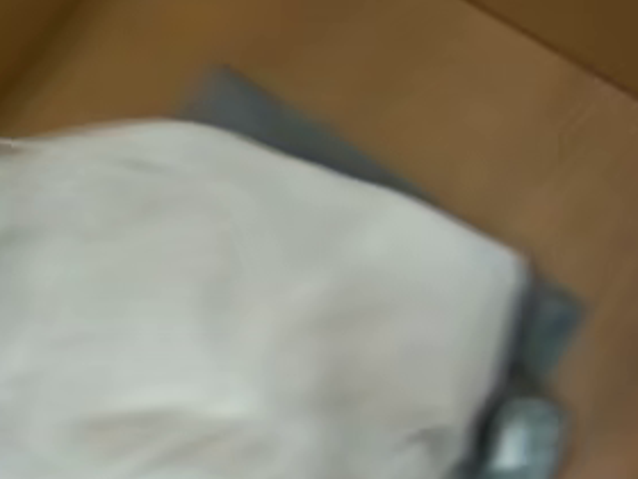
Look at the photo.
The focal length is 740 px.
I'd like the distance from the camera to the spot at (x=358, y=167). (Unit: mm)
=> 412 millimeters from the camera.
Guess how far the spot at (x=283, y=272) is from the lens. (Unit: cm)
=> Depth: 39.5 centimeters.
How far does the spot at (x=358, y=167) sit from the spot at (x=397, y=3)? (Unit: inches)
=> I'd say 4.0 inches.
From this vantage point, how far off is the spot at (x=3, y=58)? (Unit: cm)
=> Roughly 45.2 centimeters from the viewpoint.
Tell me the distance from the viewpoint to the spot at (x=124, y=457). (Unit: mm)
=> It's roughly 375 millimeters from the lens.
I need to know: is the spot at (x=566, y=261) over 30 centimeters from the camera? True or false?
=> True.
